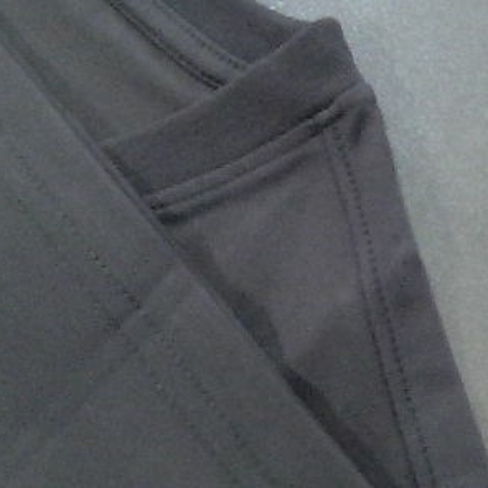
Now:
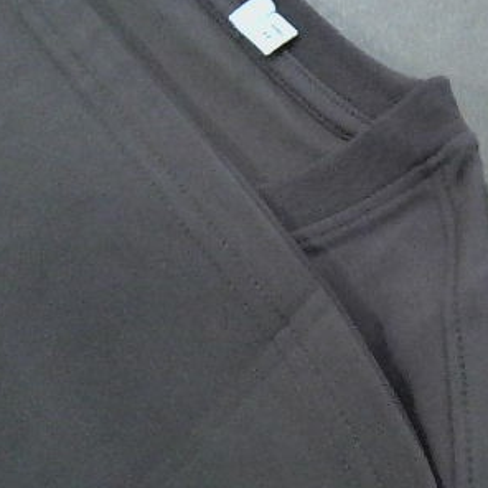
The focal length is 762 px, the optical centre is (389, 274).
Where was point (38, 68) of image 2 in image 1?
out of view
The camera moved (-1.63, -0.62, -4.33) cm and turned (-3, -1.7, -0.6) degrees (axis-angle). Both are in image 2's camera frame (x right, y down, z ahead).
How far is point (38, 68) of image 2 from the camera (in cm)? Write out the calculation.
In image 1: out of view, so can't triangulate
Depth by eye ≈ 23.5 cm
